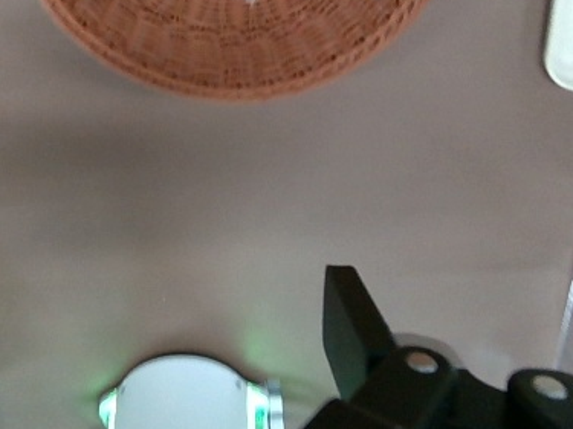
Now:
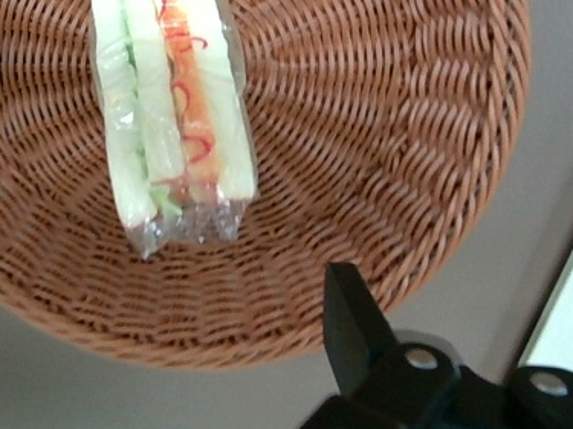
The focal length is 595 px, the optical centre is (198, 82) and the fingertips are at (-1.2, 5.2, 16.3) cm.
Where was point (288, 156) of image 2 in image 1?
out of view
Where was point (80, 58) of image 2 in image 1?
out of view
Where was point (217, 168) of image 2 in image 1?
out of view
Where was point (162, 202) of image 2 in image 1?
out of view
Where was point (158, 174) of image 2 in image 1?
out of view
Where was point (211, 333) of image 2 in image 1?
[318, 58]
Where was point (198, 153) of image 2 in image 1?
out of view
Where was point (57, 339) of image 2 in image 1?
[221, 106]
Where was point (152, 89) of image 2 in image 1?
out of view
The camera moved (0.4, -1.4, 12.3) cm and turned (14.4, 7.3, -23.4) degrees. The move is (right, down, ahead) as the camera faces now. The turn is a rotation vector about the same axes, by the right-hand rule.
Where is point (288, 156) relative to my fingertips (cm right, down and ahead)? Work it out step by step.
In image 1: out of view, so can't triangulate
Depth by eye ~ 30.9 cm
Right of the camera = (x - centre x) * depth / focal length = (288 - 198) * 30.9 / 595 = 4.7 cm
Down from the camera = (y - centre y) * depth / focal length = (156 - 82) * 30.9 / 595 = 3.8 cm
From the fingertips = (right, down, depth) - fingertips = (4.7, 3.8, 30.9) - (-1.2, 5.2, 16.3) = (5.9, -1.4, 14.6) cm
Between the fingers? no
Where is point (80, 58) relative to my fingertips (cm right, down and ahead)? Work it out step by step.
In image 1: out of view, so can't triangulate
Depth by eye ~ 29.8 cm
Right of the camera = (x - centre x) * depth / focal length = (80 - 198) * 29.8 / 595 = -5.9 cm
Down from the camera = (y - centre y) * depth / focal length = (58 - 82) * 29.8 / 595 = -1.2 cm
From the fingertips = (right, down, depth) - fingertips = (-5.9, -1.2, 29.8) - (-1.2, 5.2, 16.3) = (-4.7, -6.4, 13.5) cm
Between the fingers? no
